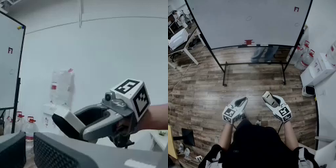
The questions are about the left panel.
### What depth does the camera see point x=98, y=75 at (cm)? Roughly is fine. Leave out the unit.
166

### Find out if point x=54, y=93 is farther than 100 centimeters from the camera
Yes.

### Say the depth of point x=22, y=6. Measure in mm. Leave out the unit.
1995

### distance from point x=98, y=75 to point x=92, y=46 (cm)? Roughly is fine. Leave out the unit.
46

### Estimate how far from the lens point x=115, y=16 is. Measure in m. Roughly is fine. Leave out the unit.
1.69

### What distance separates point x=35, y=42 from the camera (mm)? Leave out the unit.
1832

